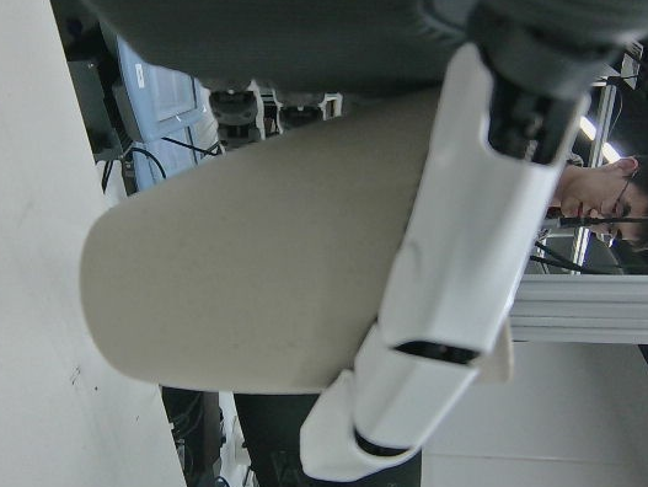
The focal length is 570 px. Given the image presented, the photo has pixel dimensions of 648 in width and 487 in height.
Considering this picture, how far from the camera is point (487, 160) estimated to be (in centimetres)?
7.4

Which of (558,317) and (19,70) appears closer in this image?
(19,70)

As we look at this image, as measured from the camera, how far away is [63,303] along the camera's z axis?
49.2 cm

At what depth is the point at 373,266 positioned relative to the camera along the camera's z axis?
104 mm

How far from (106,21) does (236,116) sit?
8.7 centimetres

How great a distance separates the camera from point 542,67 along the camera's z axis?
0.224ft

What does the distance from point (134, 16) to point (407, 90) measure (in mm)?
50

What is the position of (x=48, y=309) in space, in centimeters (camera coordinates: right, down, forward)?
(-23.3, 5.6, 47.2)

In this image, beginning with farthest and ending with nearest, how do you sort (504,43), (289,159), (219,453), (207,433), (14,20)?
(219,453)
(207,433)
(14,20)
(289,159)
(504,43)

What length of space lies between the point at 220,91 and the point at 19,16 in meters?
0.363

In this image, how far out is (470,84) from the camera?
0.240 feet

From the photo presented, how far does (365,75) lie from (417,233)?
0.099ft

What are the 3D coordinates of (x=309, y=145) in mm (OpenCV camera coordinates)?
(-3, -20, 116)

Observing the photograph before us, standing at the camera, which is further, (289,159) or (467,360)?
(289,159)

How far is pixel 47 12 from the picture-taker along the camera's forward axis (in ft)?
1.512

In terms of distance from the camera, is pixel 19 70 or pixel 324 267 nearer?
pixel 324 267

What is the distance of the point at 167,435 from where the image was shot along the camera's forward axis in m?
0.732

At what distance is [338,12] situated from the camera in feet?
0.257

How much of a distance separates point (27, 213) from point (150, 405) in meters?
0.324

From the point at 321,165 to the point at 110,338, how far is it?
0.209 ft

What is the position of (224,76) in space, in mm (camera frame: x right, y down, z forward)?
(-18, -29, 99)

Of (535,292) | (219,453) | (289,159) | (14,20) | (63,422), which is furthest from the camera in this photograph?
(219,453)

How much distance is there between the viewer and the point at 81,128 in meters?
0.514
